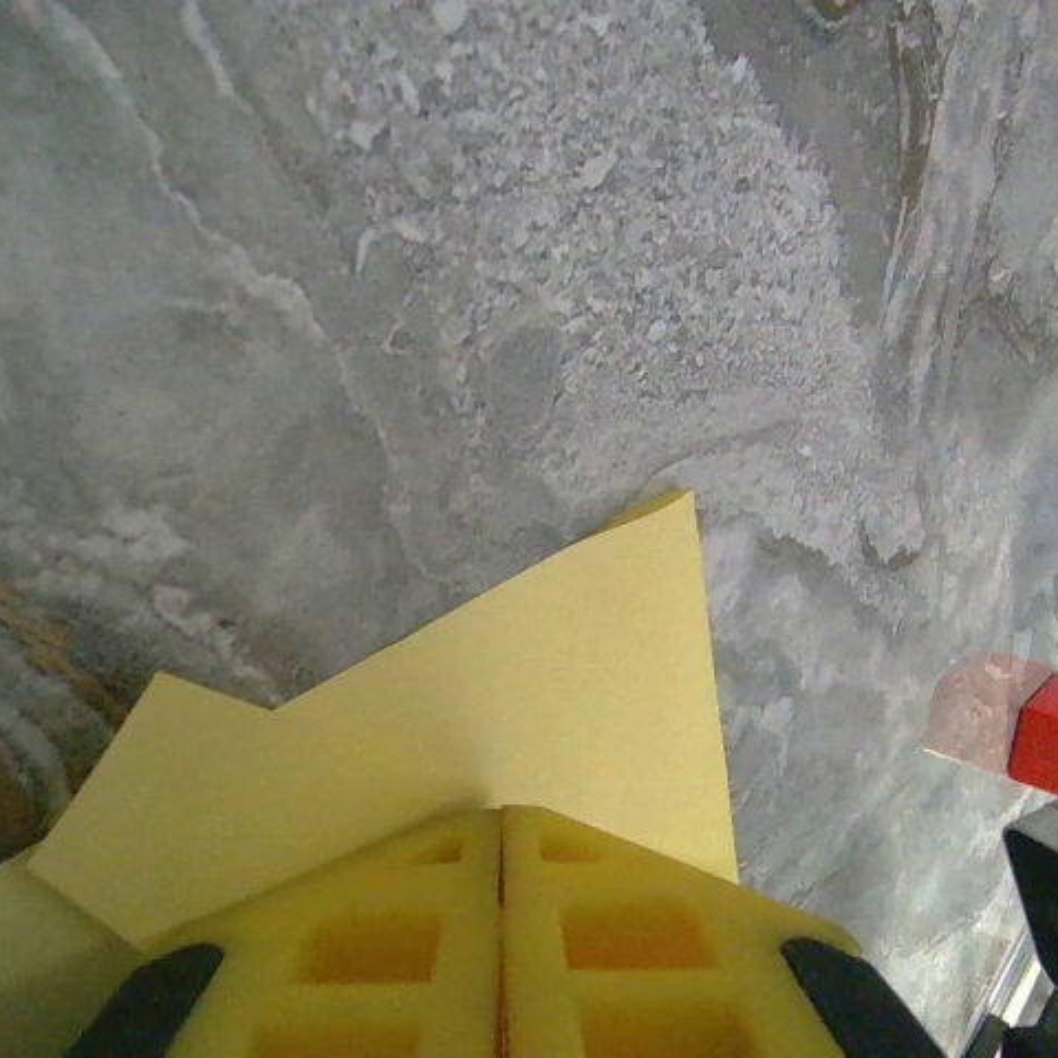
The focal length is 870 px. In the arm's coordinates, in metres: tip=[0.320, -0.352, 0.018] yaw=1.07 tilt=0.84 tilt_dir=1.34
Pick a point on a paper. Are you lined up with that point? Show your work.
Paper: pixel (563, 693)
Going straight down, the gripper lands at: (474, 844)
Offset right in the image ≈ 0.013 m
Offset up in the image ≈ 0.014 m
Image right, in the arm's axes = (cos(yaw), sin(yaw)) = (cos(1.07), sin(1.07)) = (0.480, 0.877)
Image up, in the arm's axes = (-sin(yaw), cos(yaw)) = (-0.877, 0.480)
Move = offset right × image right + offset up × image up = 0.013 × (0.480, 0.877) + 0.014 × (-0.877, 0.480) = (-0.006, 0.018) m
New position = tip + move = (0.320, -0.352) + (-0.006, 0.018) = (0.314, -0.334) m
Distance to move = √((-0.006)² + 0.018²) = 0.019 m
Lined up (within 0.02 m)? 0.019 < 0.02, so yes
